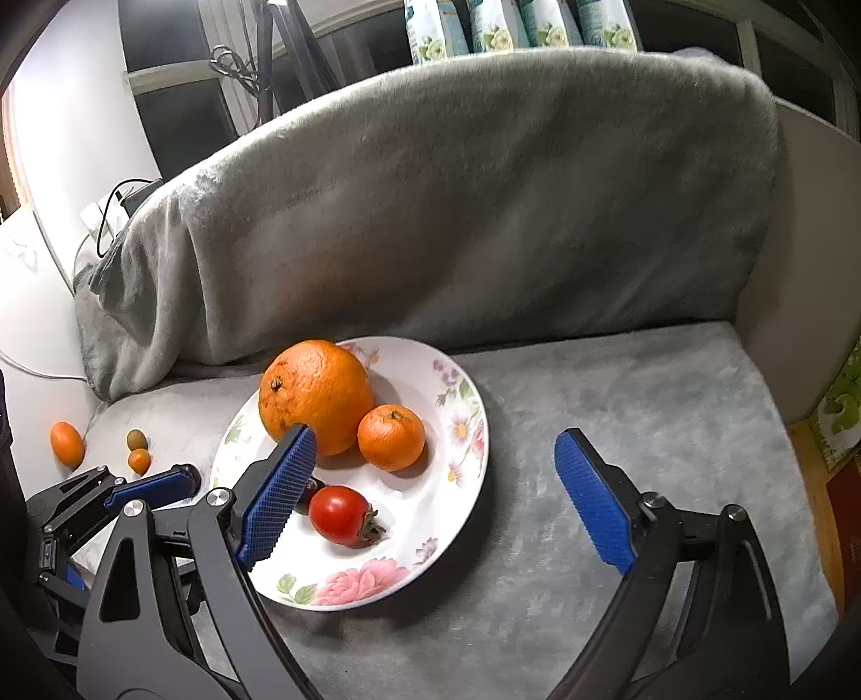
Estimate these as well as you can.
Is the small orange at pixel <390, 431> more than 8 centimeters in width? (Y/N)
N
how far and which way, in camera directions (left/right, up/down, forward/back), is the grey cushion at pixel <677, 407> from the grey blanket mound at pixel <566, 193>? Report lengths in cm. Count left and up and forward as positive.
-7.3, -12.2, -0.4
Getting the grey blanket mound to the small orange at pixel <390, 431> means moving it which way on screen, right or left?
left
Someone wants to drag the grey cushion at pixel <677, 407> to the floral plate at pixel <425, 502>. Do they drag it right or left in the picture?
left
